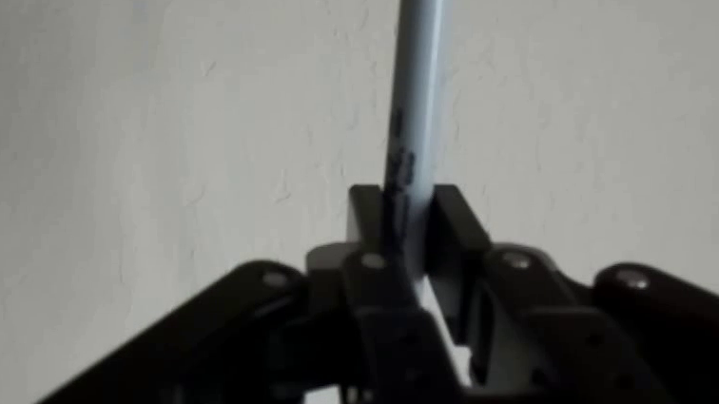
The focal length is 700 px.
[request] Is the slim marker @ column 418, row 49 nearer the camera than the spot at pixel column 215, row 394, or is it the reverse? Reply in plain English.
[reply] I'd say the spot at pixel column 215, row 394.
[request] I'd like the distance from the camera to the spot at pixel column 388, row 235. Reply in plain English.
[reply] Roughly 0.145 m.
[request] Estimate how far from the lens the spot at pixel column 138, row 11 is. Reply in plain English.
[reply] Somewhere near 0.259 m.
